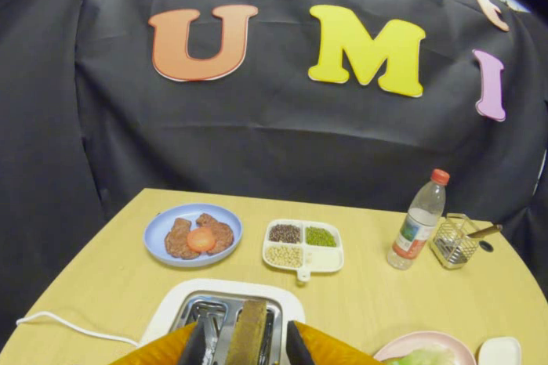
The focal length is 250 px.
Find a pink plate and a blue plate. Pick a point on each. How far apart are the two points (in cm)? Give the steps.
Pink plate: at (440, 339), depth ≈ 26.5 cm
Blue plate: at (156, 236), depth ≈ 49.2 cm
Gap in the image plane ≈ 52.8 cm
Depth gap = 49.2 - 26.5 = 22.7 cm
Total distance = √(gap in the image plane² + depth gap²) = √(52.8² + 22.7²) = 57.5 cm
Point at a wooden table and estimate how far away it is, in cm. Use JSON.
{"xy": [374, 295], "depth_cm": 40.3}
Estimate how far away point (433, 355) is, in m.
0.24
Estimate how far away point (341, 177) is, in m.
0.75
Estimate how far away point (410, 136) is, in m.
0.65
